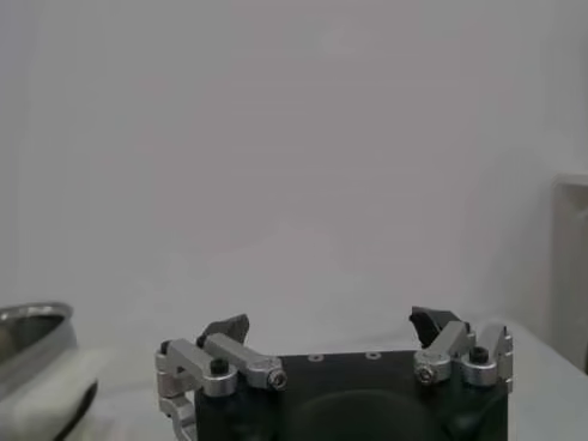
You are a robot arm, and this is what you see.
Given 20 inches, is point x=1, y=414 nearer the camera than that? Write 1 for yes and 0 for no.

1

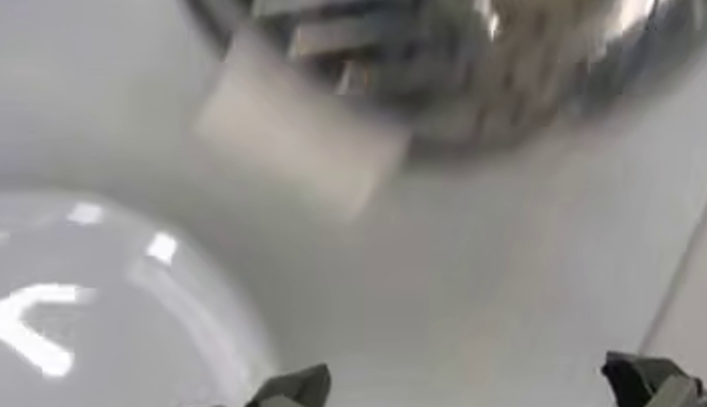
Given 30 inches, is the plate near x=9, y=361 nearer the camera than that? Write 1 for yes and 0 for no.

1

